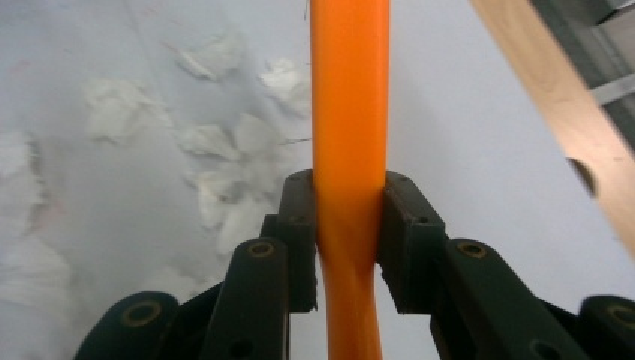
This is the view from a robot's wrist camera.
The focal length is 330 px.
Tell me how far into the scene the wads @ (217, 141) sits, measured from the camera. (in centimeters) A rough figure will do. Say it as you would aloud. If something is missing from the image, reply "missing".
Twenty-four centimetres
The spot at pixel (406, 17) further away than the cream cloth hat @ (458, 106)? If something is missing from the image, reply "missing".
missing
